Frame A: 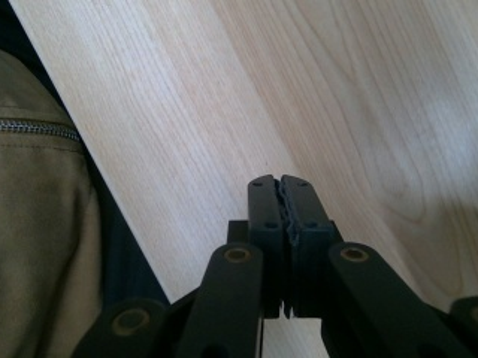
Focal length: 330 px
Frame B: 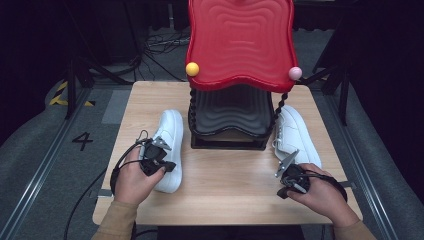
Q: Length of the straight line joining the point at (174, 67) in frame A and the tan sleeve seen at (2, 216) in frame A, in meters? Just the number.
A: 0.124
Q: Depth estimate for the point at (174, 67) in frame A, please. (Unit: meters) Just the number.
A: 0.147
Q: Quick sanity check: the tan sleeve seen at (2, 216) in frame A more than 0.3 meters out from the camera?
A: nope
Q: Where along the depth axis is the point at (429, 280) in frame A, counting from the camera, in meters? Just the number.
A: 0.137
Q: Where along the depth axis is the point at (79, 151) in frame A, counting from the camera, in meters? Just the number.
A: 0.210
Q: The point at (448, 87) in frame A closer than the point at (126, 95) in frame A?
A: yep
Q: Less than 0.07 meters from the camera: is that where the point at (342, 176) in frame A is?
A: nope
